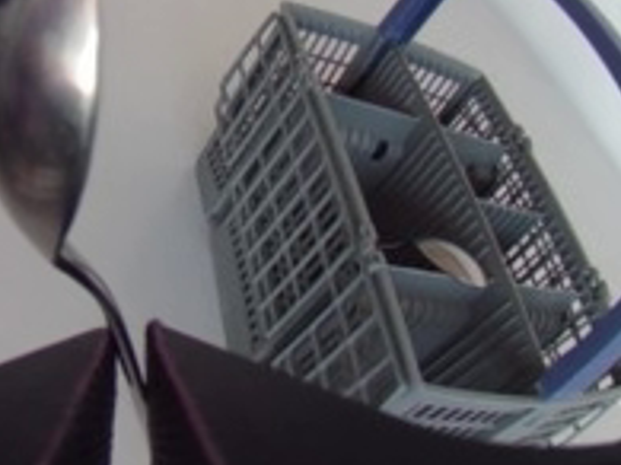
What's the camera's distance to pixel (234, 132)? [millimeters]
From the lens, pixel (234, 132) is about 371 mm away.
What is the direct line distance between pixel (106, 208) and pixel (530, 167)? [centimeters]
Measured point to point, pixel (106, 208) and pixel (530, 167) are 23.2 cm apart.
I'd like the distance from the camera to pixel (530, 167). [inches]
From the lens, pixel (530, 167) is about 15.4 in away.
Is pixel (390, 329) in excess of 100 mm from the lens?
yes
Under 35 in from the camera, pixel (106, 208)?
yes
